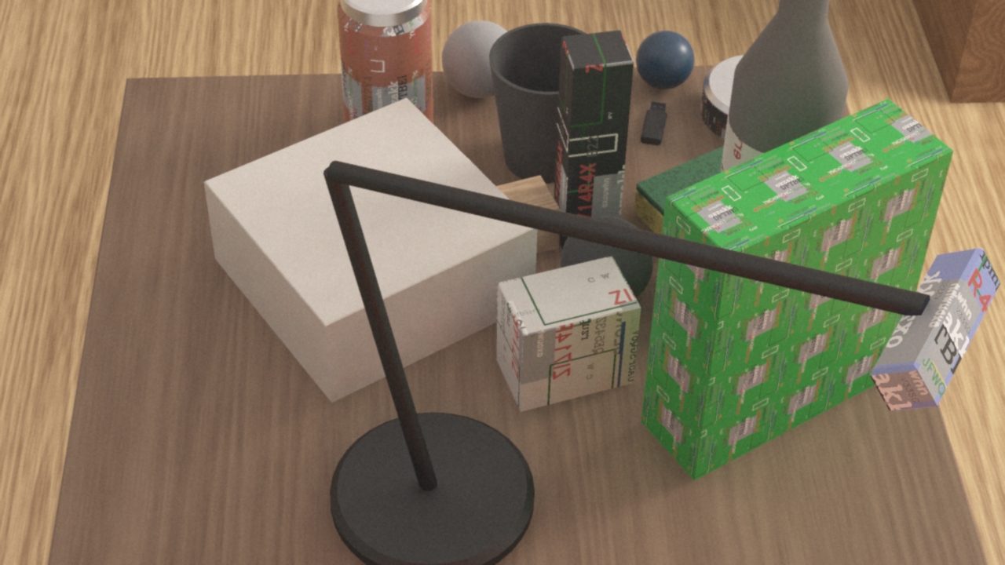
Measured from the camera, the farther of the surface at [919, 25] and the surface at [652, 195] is the surface at [919, 25].
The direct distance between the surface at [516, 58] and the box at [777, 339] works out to 0.4m.
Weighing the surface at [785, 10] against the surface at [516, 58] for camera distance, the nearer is the surface at [785, 10].
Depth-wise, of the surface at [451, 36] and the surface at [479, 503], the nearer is the surface at [479, 503].
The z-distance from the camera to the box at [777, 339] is 1.1m.
